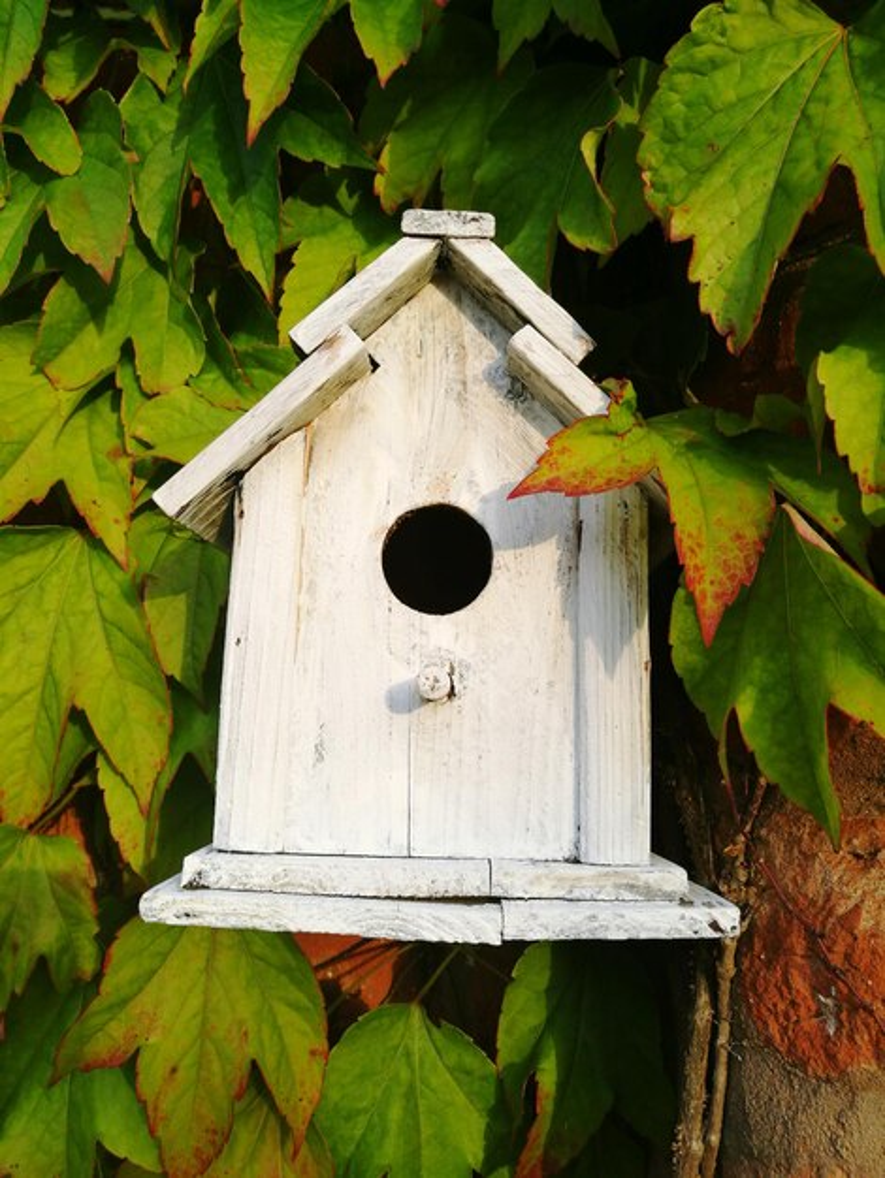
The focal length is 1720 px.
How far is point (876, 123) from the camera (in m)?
0.530
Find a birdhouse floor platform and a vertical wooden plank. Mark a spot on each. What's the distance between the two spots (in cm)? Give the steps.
Birdhouse floor platform: pixel (441, 898), depth ≈ 54.2 cm
Vertical wooden plank: pixel (260, 653), depth ≈ 57.0 cm
Gap in the image plane ≈ 9.7 cm
Depth gap = 57.0 − 54.2 = 2.8 cm
Straight-line distance = √(gap in the image plane² + depth gap²) = √(9.7² + 2.8²) = 10.1 cm
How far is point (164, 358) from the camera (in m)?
0.664
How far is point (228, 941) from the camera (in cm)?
67.1
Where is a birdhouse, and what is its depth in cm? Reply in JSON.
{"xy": [430, 629], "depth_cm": 57.2}
